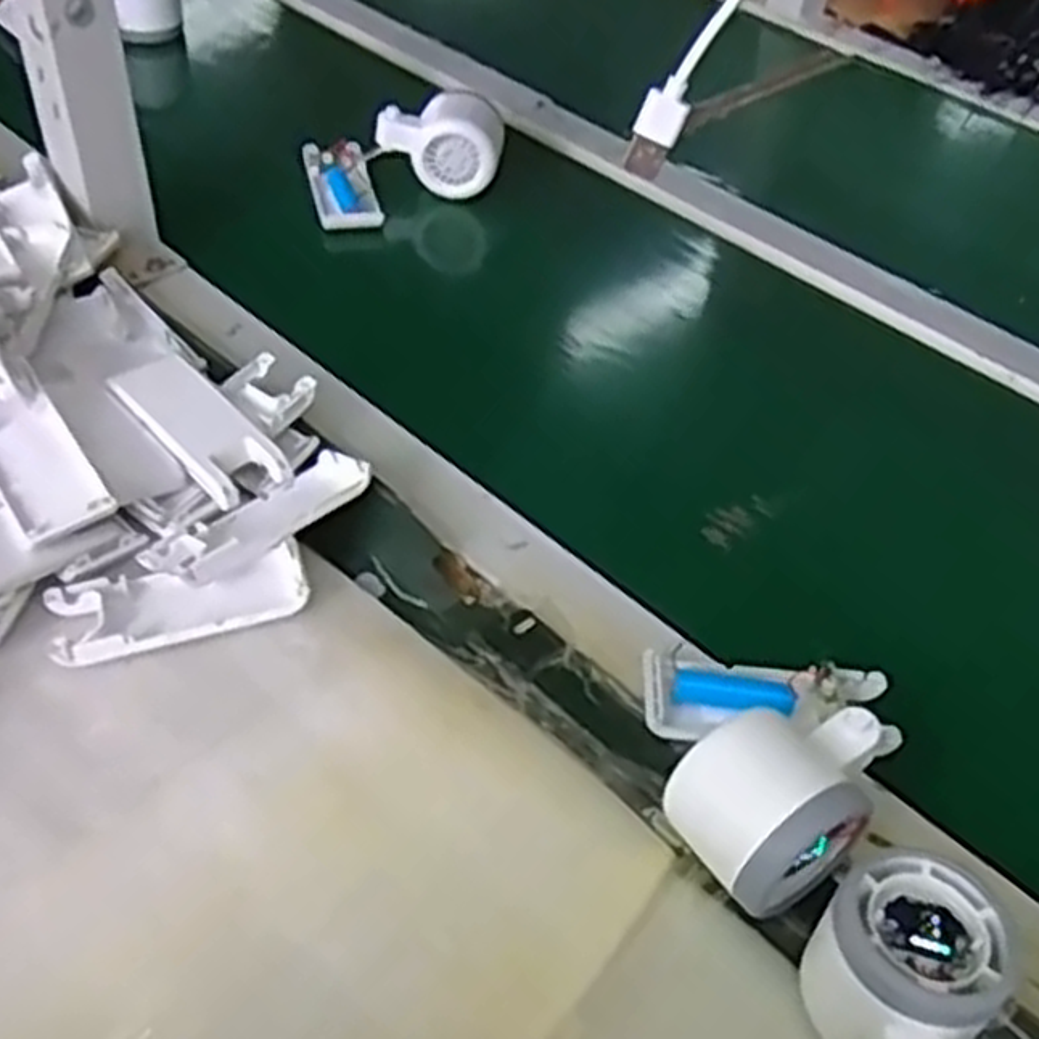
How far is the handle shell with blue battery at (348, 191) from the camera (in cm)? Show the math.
Opposite edges: (340, 140), (366, 229)
True span ≈ 6.3 cm
Span in the image = √((366 − 340)² + (229 − 140)²) = 93 px
Focal length ≈ 1150 px
Depth = focal length × true span ÷ span in the image = 1150 × 6.3 ÷ 93 = 77.9 cm
